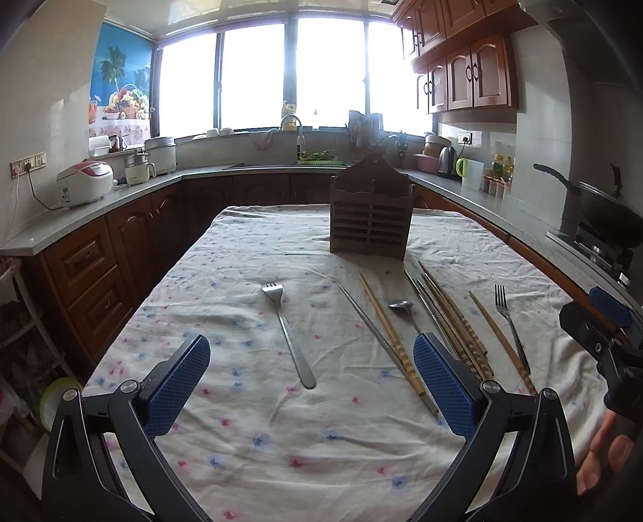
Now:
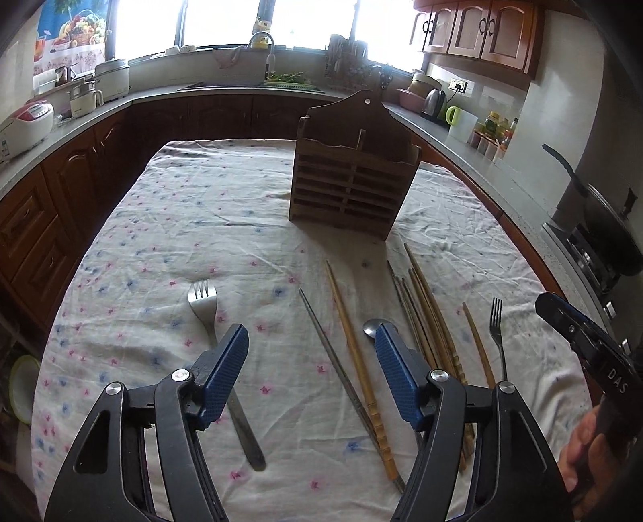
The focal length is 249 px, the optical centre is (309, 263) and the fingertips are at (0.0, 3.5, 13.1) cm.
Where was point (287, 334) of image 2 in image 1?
[332, 308]
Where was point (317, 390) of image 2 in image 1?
[355, 337]
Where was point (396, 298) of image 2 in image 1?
[412, 290]
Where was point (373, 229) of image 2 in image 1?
[393, 253]
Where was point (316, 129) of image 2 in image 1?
[342, 184]
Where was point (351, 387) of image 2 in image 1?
[382, 337]
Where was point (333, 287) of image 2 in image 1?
[364, 285]
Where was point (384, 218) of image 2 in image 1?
[398, 242]
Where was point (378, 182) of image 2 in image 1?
[389, 214]
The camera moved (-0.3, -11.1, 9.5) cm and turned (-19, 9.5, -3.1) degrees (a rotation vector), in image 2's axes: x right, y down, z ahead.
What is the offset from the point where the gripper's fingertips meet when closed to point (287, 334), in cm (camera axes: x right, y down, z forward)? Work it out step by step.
Same point in image 1: (332, 308)
Lens distortion: small
With the camera's turn undone = (332, 308) rotated by (19, -9.5, 3.1) degrees = (290, 225)
Disparity in y = 225 - 334 = -109 px
Pixels from centre = 225 - 263 = -38 px
Depth = (focal length · move down - pixels from centre · move ahead) / disparity = (249 · (-11.1) - (-38) · 9.5) / (-109) = (-2763.9 - (-361)) / (-109) = -2402.9 / (-109) = 22.0 cm
Right of the camera ≈ -2.0 cm
Down from the camera ≈ 6.5 cm
Offset = (right, down, depth) - fingertips = (-2.0, 6.5, 22.0) - (0.0, 3.5, 13.1) = (-2.0, 3.0, 8.9) cm
Between the fingers? no
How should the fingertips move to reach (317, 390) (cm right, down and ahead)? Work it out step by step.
Same point in image 1: (355, 337)
Lens distortion: small
With the camera's turn undone = (355, 337) rotated by (19, -9.5, 3.1) degrees = (310, 253)
Disparity in y = 253 - 390 = -137 px
Pixels from centre = 253 - 263 = -10 px
Depth = (focal length · move down - pixels from centre · move ahead) / disparity = (249 · (-11.1) - (-10) · 9.5) / (-137) = (-2763.9 - (-95)) / (-137) = -2668.9 / (-137) = 19.5 cm
Right of the camera ≈ 0.7 cm
Down from the camera ≈ 11.0 cm
Offset = (right, down, depth) - fingertips = (0.7, 11.0, 19.5) - (0.0, 3.5, 13.1) = (0.7, 7.5, 6.4) cm
Between the fingers? no
